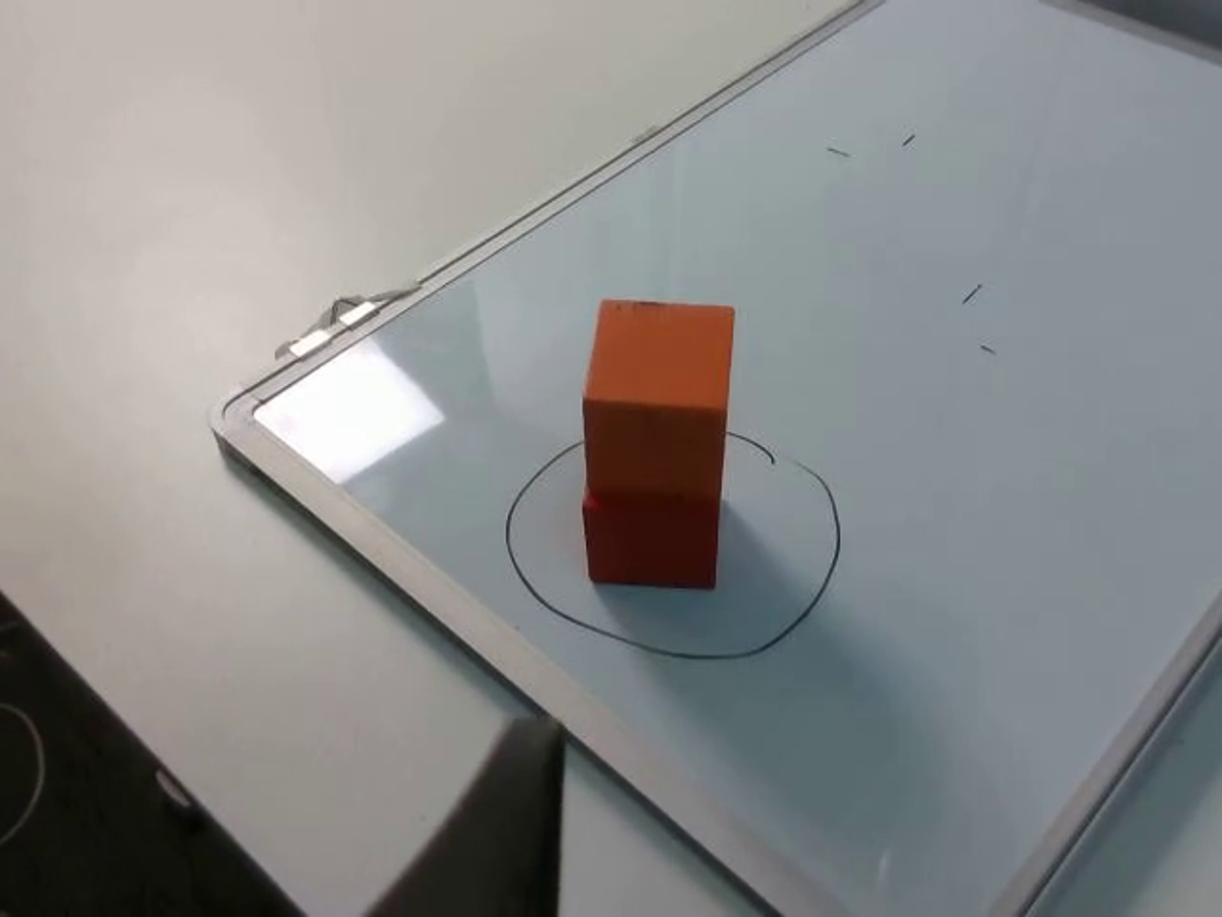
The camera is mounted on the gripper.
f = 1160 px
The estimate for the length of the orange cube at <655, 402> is 6.7 cm.
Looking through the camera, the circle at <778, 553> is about 46.7 cm away.
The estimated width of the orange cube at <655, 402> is 4.7 cm.
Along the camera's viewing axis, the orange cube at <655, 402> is 38.5 cm out.
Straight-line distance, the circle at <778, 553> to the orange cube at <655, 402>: 11.1 cm.
